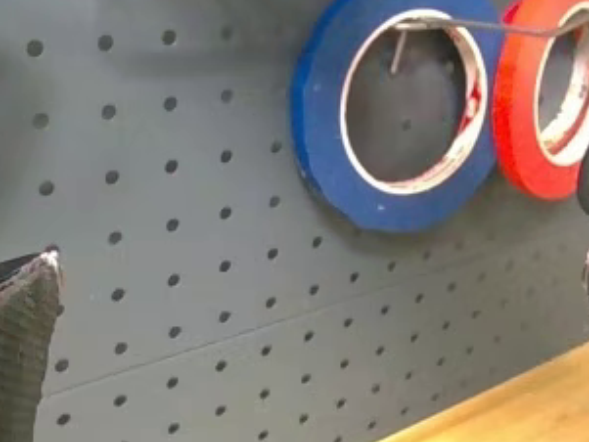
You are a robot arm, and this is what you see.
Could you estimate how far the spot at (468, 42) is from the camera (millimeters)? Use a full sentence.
The depth at the spot at (468, 42) is 343 millimeters.
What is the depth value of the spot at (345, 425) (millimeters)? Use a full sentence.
The camera's distance to the spot at (345, 425) comes out to 419 millimeters.
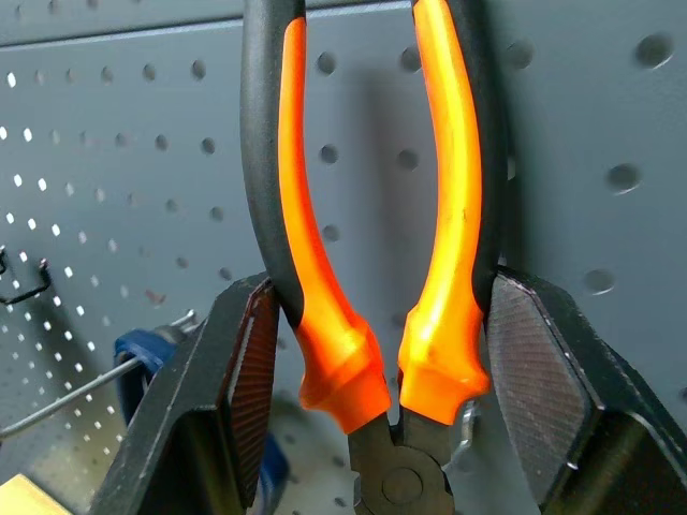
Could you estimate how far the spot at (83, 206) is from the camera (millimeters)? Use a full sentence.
The depth at the spot at (83, 206) is 185 millimeters.
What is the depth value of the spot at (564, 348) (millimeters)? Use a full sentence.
The camera's distance to the spot at (564, 348) comes out to 65 millimeters.
